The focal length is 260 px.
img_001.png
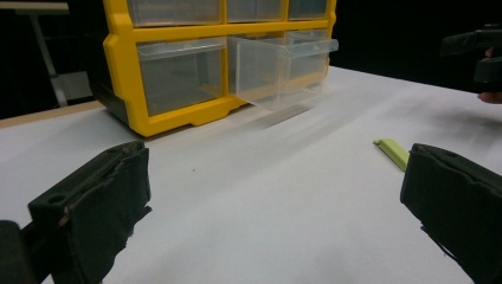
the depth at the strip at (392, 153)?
276 mm
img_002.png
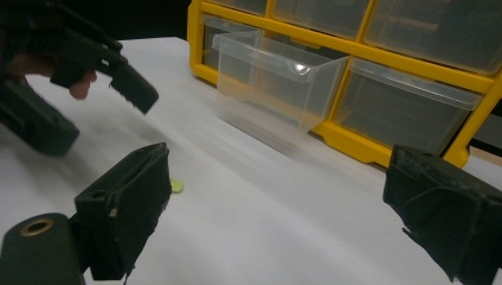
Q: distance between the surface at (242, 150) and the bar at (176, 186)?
88 mm
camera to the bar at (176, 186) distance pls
218 mm
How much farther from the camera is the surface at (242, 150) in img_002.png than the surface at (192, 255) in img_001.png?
113 mm
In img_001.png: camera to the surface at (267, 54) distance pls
297 mm
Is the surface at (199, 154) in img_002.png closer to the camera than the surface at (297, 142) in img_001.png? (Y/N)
Y
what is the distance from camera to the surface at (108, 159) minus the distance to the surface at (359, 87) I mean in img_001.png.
-437 mm
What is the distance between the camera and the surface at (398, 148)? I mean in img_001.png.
278 mm
